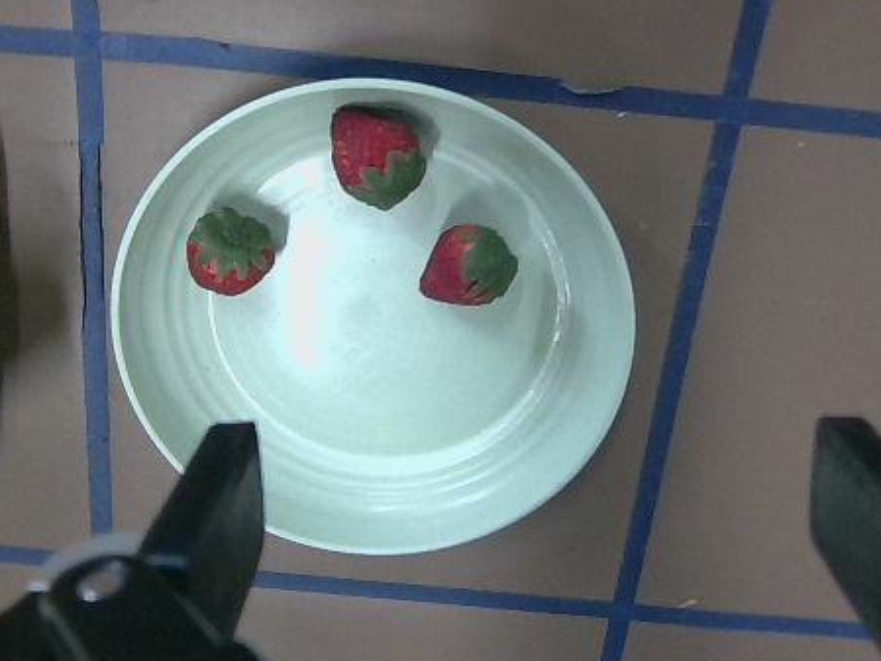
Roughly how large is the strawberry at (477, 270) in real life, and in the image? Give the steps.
Actual size ≈ 3.1 cm
Edges: (431, 251), (509, 284)
Size in pixels = √((509 − 431)² + (284 − 251)²) = 85 px
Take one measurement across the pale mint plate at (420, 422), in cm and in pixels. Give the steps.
Actual size ≈ 19.5 cm
Edges: (162, 170), (590, 458)
Size in pixels = √((590 − 162)² + (458 − 170)²) = 516 px
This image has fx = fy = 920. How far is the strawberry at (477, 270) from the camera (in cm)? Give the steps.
Distance from the camera = focal length × actual size / size in pixels = 920 × 3.1 / 85 = 33.6 cm
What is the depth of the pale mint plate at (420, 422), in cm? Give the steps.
Distance from the camera = focal length × actual size / size in pixels = 920 × 19.5 / 516 = 34.8 cm
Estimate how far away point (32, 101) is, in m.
0.34
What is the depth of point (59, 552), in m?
0.41
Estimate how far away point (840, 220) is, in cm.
35.2
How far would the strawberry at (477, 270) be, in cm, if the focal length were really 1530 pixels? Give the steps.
Distance from the camera = focal length × actual size / size in pixels = 1530 × 3.1 / 85 = 55.8 cm
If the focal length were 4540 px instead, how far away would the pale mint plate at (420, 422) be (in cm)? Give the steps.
Distance from the camera = focal length × actual size / size in pixels = 4540 × 19.5 / 516 = 171.6 cm
